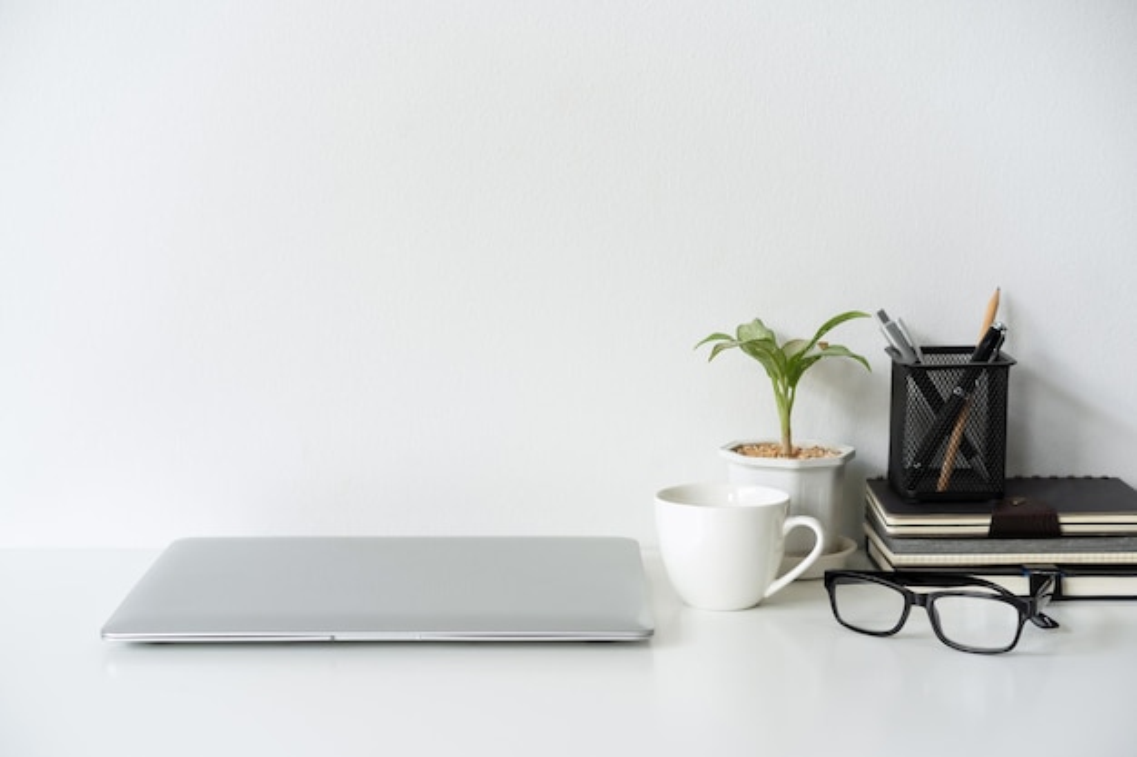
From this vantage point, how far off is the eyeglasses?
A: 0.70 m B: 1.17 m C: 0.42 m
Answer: B
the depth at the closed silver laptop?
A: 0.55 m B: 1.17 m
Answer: B
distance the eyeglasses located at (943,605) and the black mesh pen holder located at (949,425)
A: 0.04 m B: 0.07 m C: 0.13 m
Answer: C
